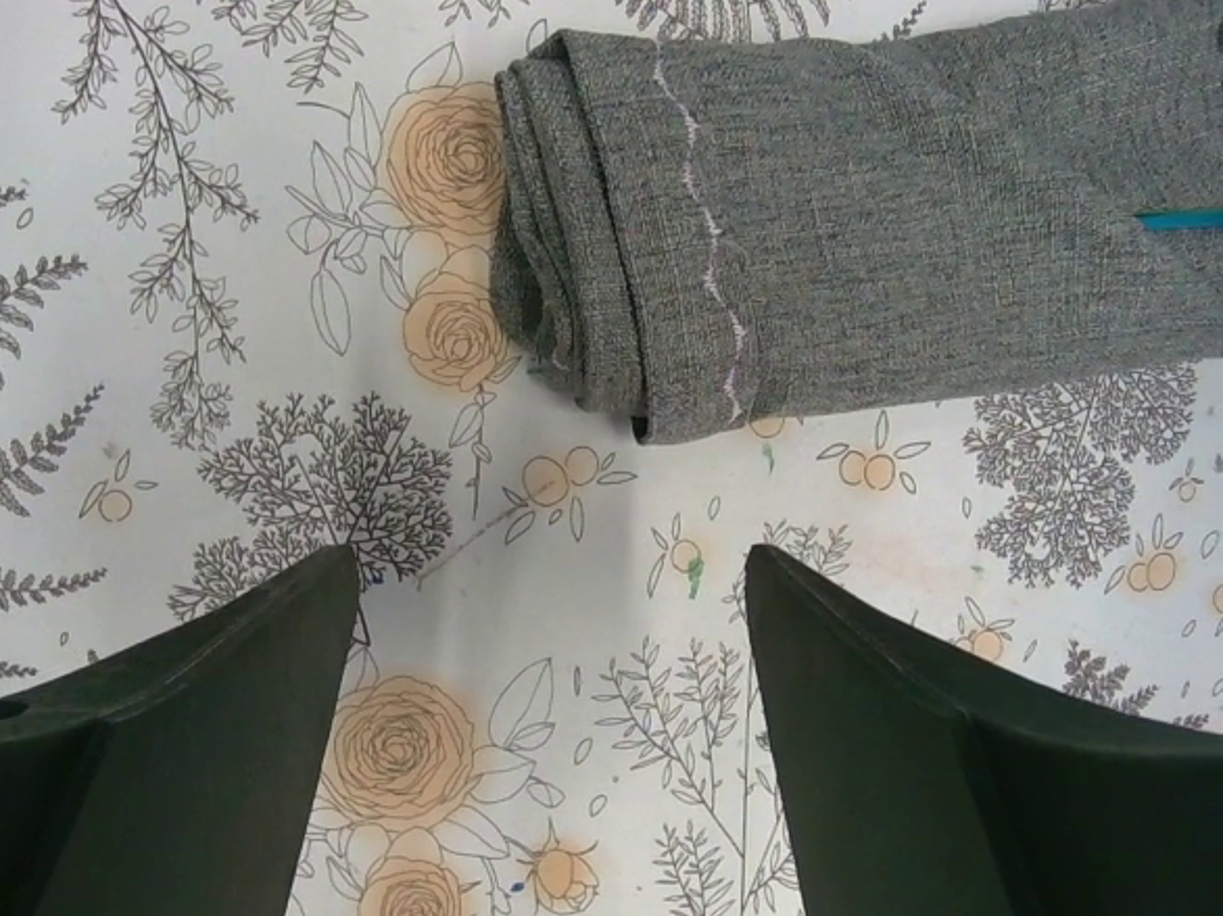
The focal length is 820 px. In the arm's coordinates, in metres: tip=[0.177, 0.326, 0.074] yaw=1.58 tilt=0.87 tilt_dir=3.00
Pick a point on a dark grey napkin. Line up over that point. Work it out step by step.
Dark grey napkin: pixel (798, 226)
Spot straight below the gripper: (510, 531)
Offset right in the image ≈ 0.061 m
Offset up in the image ≈ 0.071 m
Image right, in the arm's axes = (cos(yaw), sin(yaw)) = (cos(1.58), sin(1.58)) = (-0.009, 1.000)
Image up, in the arm's axes = (-sin(yaw), cos(yaw)) = (-1.000, -0.009)
Move = offset right × image right + offset up × image up = 0.061 × (-0.009, 1.000) + 0.071 × (-1.000, -0.009) = (-0.072, 0.060) m
New position = tip + move = (0.177, 0.326) + (-0.072, 0.060) = (0.105, 0.386) m
Length of the move = √((-0.072)² + 0.060²) = 0.094 m
Lined up to begin with (within 0.02 m)? 0.094 ≥ 0.02, so no
